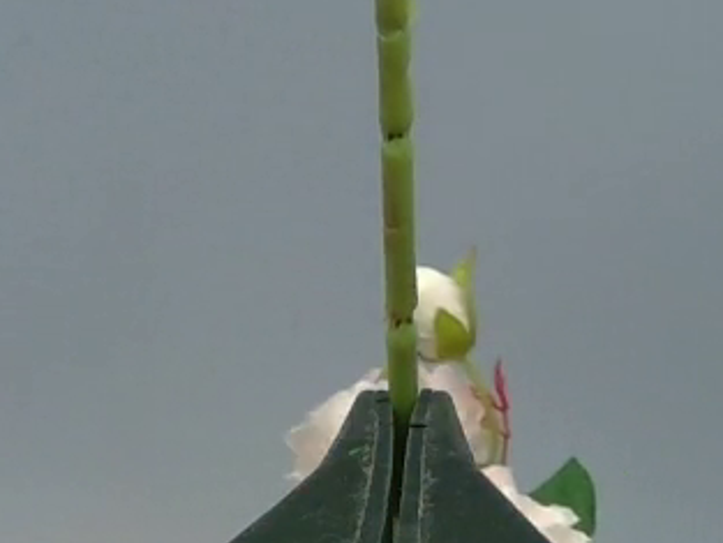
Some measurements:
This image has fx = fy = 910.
(1) I'd like the distance from the camera to the point at 218,125.
(a) 37.3cm
(b) 25.6cm
(c) 54.3cm
Solution: (c) 54.3cm
(2) Give an estimate of the distance between the point at 79,24 and the point at 446,234.
(a) 24.2cm
(b) 58.7cm
(c) 37.7cm
(d) 91.4cm
Solution: (a) 24.2cm
(3) The point at 15,199 and the point at 72,121: distance?
(a) 2.8cm
(b) 6.3cm
(c) 4.2cm
(d) 9.6cm
Solution: (b) 6.3cm
(4) Say whether the point at 72,121 is located less than 40cm from the camera that shot this.
(a) No
(b) Yes
Solution: (a) No
(5) From the camera, how far is the point at 446,234?
(a) 55.8cm
(b) 27.6cm
Solution: (a) 55.8cm
(6) Which one's nearer, the point at 79,24 or the point at 366,449?
(a) the point at 79,24
(b) the point at 366,449
Solution: (b) the point at 366,449
(7) The point at 546,407 — depth?
(a) 105.0cm
(b) 59.7cm
(c) 33.9cm
(d) 19.3cm
Solution: (b) 59.7cm
(8) Distance of the point at 15,199 from the lens?
(a) 27.0cm
(b) 56.8cm
Solution: (b) 56.8cm
